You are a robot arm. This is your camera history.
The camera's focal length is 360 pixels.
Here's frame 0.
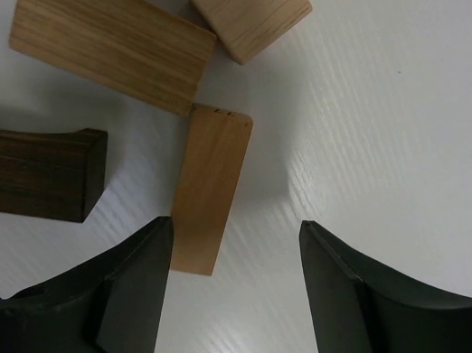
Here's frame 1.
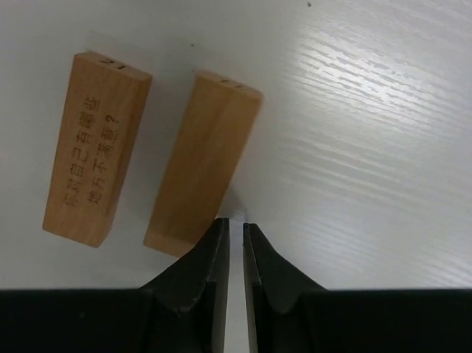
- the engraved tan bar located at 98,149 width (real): 26 mm
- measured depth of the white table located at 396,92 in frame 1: 132 mm
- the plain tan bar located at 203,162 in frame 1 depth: 133 mm
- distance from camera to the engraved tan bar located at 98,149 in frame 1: 132 mm
